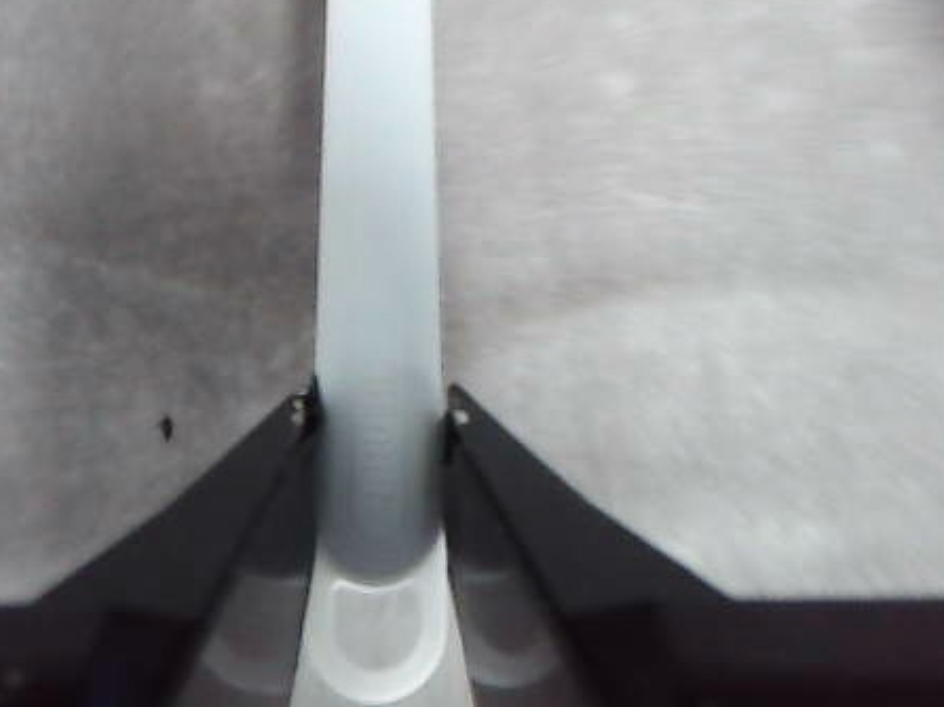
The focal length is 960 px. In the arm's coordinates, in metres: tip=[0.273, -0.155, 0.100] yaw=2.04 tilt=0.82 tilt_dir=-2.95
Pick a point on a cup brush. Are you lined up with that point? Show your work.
Cup brush: pixel (379, 203)
Spot straight below the gripper: (379, 419)
Offset right in the picture ~ -0.005 m
Offset up in the picture ~ 0.024 m
Picture right, in the arm's axes = (cos(yaw), sin(yaw)) = (cos(2.04), sin(2.04)) = (-0.452, 0.892)
Picture up, in the arm's axes = (-sin(yaw), cos(yaw)) = (-0.892, -0.452)
Move = offset right * picture right + offset up * picture up = -0.005 * (-0.452, 0.892) + 0.024 * (-0.892, -0.452) = (-0.019, -0.015) m
Goal = tip + move = (0.273, -0.155) + (-0.019, -0.015) = (0.254, -0.170) m
Length of the move = sqrt((-0.019)**2 + (-0.015)**2) = 0.024 m
Lined up (within 0.02 m)? 0.024 >= 0.02, so no
